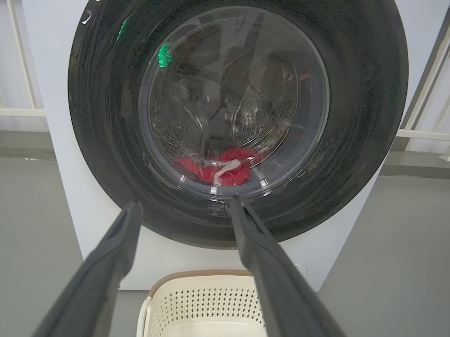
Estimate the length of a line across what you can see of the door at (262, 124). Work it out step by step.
True span ≈ 45.2 cm
Edge pixels: (72, 124), (399, 124)
Apparent span = 399 - 72 = 327 px
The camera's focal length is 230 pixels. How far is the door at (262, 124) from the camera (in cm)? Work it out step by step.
Depth = focal length * true span / apparent span = 230 * 45.2 / 327 = 31.8 cm
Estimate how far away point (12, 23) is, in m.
0.827
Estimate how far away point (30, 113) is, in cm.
101.5
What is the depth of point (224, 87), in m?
0.370
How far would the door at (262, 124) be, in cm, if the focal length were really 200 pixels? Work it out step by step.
Depth = focal length * true span / apparent span = 200 * 45.2 / 327 = 27.6 cm
